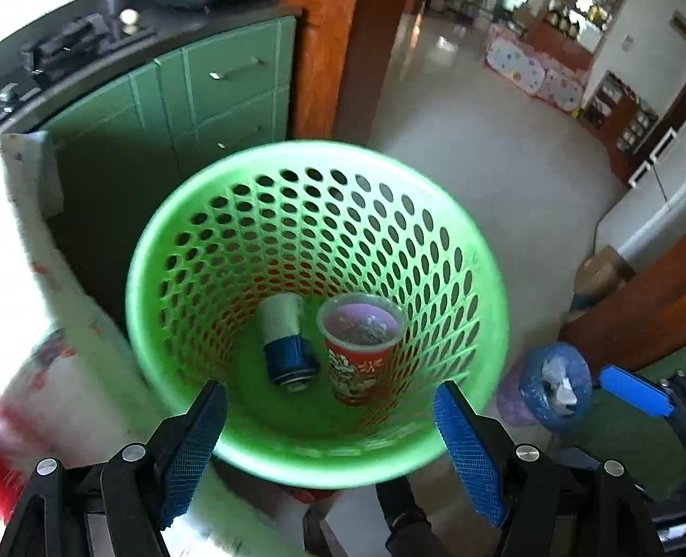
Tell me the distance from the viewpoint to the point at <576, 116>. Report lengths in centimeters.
270.7
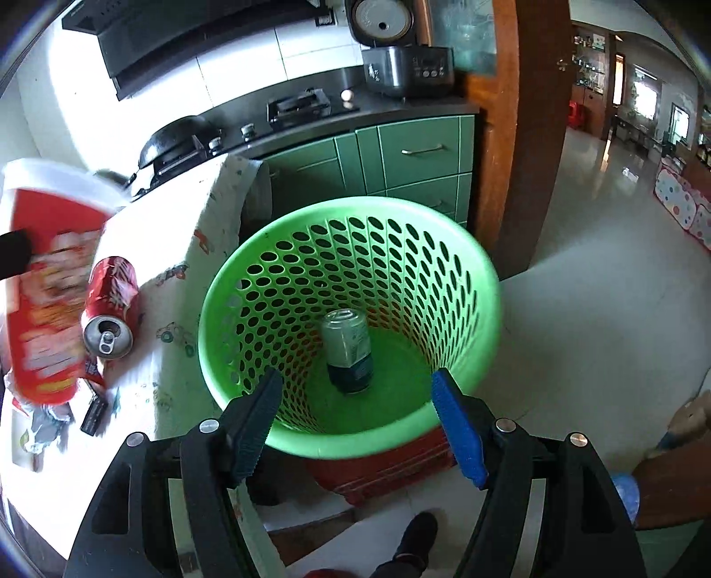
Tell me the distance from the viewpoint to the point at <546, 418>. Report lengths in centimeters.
73.5
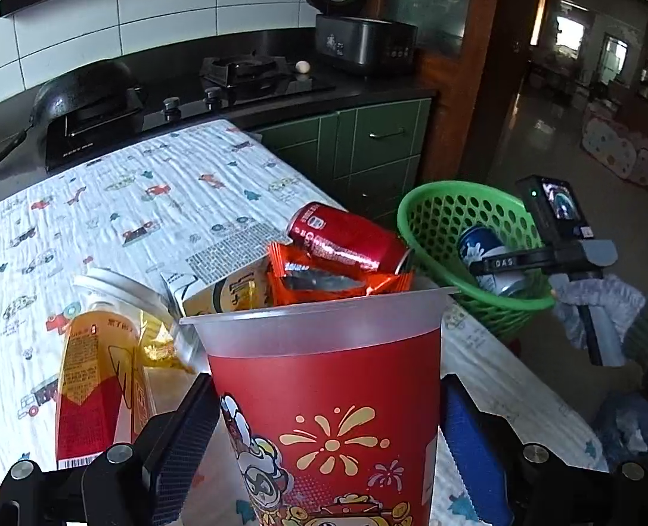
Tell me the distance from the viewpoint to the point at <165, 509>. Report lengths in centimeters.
6.4
